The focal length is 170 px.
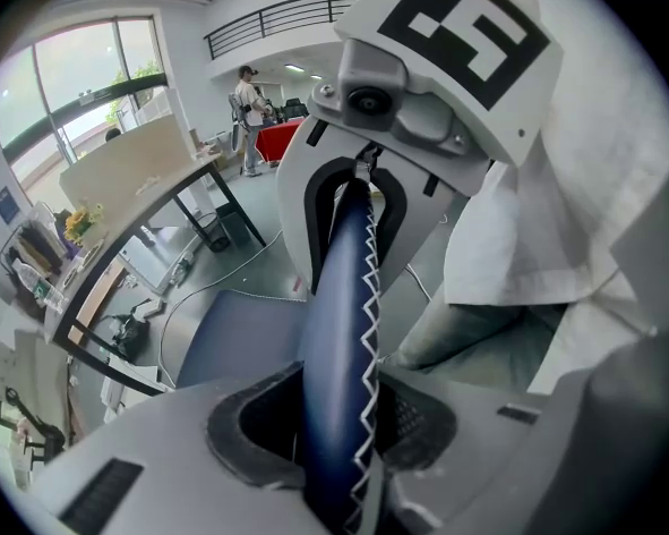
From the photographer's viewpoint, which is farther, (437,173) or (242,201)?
(242,201)

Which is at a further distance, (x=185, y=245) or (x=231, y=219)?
(x=185, y=245)

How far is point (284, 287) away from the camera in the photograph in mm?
1052

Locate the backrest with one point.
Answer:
(342, 348)

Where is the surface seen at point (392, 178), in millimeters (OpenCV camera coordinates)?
(32, -49, 86)

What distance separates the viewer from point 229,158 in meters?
3.501

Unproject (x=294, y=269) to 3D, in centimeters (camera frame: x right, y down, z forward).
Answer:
(-27.0, 1.1, 114.3)

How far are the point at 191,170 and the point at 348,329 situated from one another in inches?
38.41

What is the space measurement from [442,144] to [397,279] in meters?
1.060

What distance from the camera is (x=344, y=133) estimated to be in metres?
0.077

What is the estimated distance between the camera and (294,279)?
1.088 metres

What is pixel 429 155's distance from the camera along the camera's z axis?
74 millimetres

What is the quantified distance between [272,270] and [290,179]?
1133 millimetres

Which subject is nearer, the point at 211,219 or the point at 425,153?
the point at 425,153

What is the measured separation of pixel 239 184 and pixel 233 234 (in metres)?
1.721

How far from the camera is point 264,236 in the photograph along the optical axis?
1417mm

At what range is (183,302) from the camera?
0.994 m

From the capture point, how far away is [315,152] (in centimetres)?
8.3
